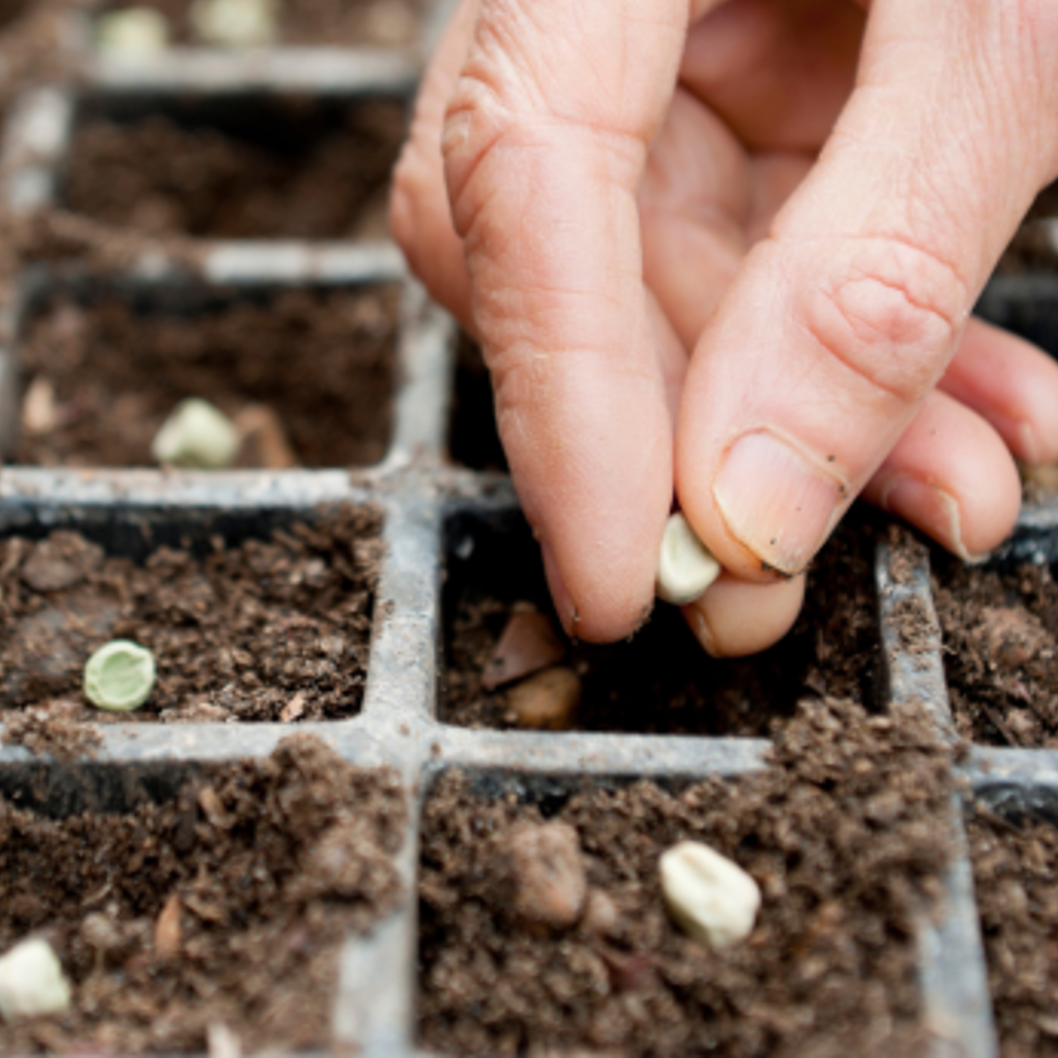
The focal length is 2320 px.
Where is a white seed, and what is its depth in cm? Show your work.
Location: (707, 894)
Opposite edges: (668, 851), (747, 937)
Size in the image = √((747 − 668)² + (937 − 851)²) = 117 px
True size ≈ 1.2 cm
Depth = focal length × true size ÷ size in the image = 2320 × 1.2 ÷ 117 = 23.8 cm
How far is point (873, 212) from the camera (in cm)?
23.5
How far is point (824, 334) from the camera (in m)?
0.234
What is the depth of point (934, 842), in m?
0.228
